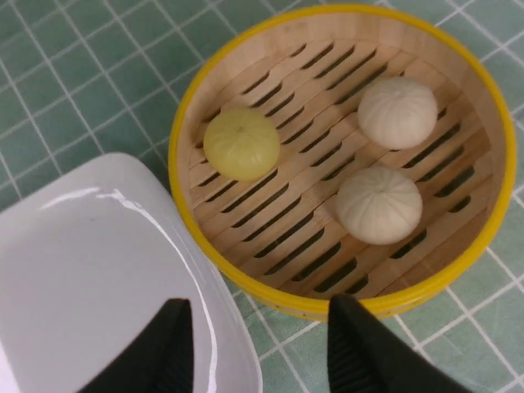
Q: the basket how wide
a) 56.7 inches b) 8.8 inches c) 16.3 inches d) 30.4 inches
A: b
Q: Depth of the basket from the viewer?
a) 15.7 inches b) 9.7 inches
A: a
